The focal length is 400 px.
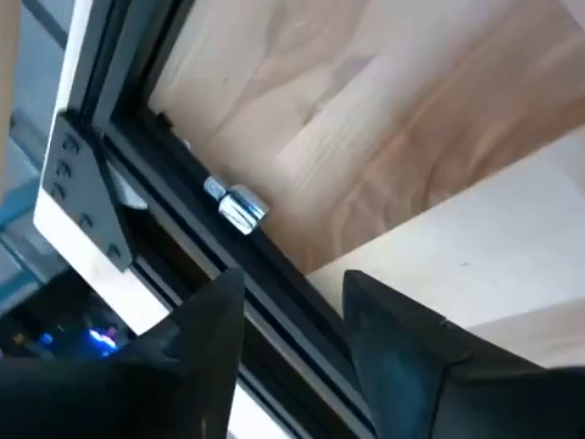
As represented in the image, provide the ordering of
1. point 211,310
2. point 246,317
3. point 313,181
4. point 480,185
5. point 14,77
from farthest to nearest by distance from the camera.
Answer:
point 14,77
point 246,317
point 313,181
point 480,185
point 211,310

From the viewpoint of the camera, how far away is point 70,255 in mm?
273

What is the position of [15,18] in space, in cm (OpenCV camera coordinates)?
(-14.1, -10.3, 18.9)

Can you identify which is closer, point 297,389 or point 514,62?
point 514,62

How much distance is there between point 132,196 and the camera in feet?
0.533

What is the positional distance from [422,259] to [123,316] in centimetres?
23.8

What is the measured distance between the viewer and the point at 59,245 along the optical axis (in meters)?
0.274

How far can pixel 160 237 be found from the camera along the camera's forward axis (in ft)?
0.580

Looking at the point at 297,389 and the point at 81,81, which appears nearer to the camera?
the point at 81,81

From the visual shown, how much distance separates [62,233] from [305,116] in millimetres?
218

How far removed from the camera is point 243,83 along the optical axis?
0.415ft

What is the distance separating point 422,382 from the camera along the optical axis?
0.067 m

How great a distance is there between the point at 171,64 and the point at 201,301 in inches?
3.65

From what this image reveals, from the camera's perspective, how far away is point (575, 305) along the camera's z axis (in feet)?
0.369

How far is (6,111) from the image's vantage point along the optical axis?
0.241 meters

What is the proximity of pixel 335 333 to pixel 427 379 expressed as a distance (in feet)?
0.320

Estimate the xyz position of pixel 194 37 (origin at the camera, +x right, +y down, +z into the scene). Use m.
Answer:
(-0.032, -0.059, 0.126)

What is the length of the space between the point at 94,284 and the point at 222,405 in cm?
25.2

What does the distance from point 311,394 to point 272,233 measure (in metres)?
0.079

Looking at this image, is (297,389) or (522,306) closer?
(522,306)

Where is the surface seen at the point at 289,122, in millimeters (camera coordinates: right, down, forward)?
(-1, -31, 126)

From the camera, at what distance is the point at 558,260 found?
108mm

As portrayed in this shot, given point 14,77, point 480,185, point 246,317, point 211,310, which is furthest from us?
point 14,77
